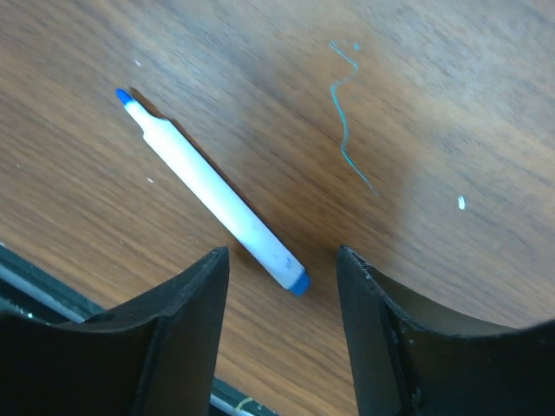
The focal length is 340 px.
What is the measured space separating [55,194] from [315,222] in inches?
4.96

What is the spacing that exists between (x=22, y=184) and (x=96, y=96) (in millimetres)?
65

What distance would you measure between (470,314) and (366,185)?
80 millimetres

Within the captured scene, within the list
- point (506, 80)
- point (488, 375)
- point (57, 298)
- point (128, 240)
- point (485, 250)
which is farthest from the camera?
point (57, 298)

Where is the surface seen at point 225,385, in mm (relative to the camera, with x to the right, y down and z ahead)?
(-36, 104, 205)

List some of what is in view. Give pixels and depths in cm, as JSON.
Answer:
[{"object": "white blue-tipped pen", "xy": [208, 182], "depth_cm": 14.3}]

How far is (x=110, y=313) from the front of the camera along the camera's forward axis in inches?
3.10

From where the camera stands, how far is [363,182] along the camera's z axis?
0.450 feet

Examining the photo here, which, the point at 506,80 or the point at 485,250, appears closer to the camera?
the point at 506,80

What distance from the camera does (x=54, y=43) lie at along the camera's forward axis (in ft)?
0.438

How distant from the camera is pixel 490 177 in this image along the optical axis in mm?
129

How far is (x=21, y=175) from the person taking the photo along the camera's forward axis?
0.162 m

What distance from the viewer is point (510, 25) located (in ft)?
0.355

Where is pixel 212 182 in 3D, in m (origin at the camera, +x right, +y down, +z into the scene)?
(-0.030, -0.013, 0.143)

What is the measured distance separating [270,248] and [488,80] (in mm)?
103

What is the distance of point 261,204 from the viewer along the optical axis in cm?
14.8

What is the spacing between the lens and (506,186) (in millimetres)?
129

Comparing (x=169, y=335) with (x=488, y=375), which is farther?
(x=169, y=335)
